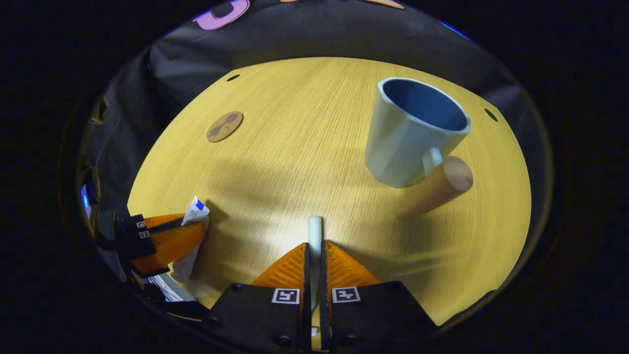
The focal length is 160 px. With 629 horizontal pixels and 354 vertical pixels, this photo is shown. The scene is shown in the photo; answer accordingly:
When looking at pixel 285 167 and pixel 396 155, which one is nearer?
pixel 396 155

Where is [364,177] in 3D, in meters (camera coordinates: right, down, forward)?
(0.057, -0.005, 0.176)

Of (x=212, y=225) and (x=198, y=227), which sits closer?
(x=198, y=227)

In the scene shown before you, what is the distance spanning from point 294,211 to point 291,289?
11.1 cm

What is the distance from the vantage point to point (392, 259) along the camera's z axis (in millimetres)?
131

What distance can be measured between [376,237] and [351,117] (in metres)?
0.192

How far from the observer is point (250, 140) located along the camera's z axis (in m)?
0.228

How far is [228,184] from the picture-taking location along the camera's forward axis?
0.654 feet

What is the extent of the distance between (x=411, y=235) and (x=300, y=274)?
0.127m

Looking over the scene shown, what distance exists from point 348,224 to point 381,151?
8.9 cm

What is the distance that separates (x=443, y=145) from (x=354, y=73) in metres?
0.336

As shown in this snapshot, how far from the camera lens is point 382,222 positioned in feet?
0.496

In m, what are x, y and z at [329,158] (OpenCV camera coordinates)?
(0.018, -0.032, 0.193)

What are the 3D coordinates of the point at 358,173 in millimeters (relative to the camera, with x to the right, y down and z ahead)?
(50, -10, 179)

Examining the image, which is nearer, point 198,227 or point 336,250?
point 336,250

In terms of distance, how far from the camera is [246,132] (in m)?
0.239

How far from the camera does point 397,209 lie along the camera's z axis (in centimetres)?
14.4

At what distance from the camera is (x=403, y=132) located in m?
0.090

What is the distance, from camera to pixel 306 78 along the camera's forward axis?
0.293 m

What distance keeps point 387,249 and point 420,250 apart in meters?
0.043

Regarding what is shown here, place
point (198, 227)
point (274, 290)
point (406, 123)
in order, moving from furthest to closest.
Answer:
point (198, 227), point (406, 123), point (274, 290)

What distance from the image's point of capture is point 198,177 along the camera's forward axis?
0.709 ft

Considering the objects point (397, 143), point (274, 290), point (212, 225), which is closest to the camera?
point (274, 290)
